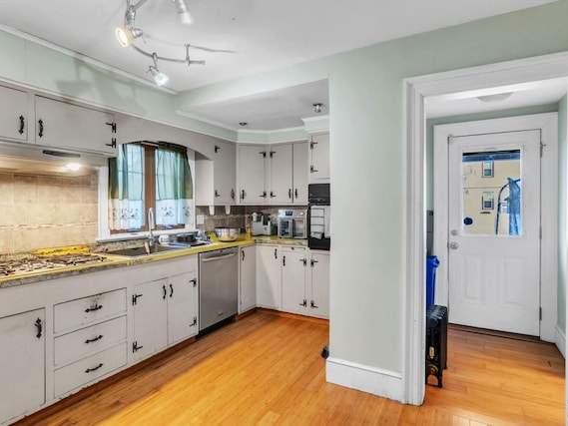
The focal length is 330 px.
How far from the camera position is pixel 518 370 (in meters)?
2.64

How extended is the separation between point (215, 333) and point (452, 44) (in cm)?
331

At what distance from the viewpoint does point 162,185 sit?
3.69 metres

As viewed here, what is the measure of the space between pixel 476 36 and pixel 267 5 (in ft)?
4.29

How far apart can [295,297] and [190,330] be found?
4.22 ft

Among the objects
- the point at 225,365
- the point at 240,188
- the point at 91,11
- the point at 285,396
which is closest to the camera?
the point at 91,11

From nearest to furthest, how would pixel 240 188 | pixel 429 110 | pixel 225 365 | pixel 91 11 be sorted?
1. pixel 91 11
2. pixel 225 365
3. pixel 429 110
4. pixel 240 188

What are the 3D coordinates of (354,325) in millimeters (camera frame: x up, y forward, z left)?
(-843, 2426, -530)

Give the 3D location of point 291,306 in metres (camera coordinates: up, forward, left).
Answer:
(-1.13, 3.93, -0.10)

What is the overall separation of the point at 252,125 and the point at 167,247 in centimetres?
183

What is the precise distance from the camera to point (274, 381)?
2538 mm

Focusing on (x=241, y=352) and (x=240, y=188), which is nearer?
(x=241, y=352)

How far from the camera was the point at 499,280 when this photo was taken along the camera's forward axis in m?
3.43

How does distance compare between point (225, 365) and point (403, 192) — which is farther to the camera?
point (225, 365)

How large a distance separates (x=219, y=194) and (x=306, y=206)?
3.80ft

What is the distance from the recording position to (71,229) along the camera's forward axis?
2782 millimetres

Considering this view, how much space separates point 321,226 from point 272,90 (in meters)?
1.60

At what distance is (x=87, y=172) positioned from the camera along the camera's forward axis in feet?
9.40

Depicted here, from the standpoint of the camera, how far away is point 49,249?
2.62 meters

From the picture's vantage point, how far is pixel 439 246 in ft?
12.0

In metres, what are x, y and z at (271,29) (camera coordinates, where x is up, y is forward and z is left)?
(1.20, 2.13, 0.08)

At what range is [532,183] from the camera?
327 centimetres

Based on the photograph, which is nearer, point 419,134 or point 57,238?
point 419,134
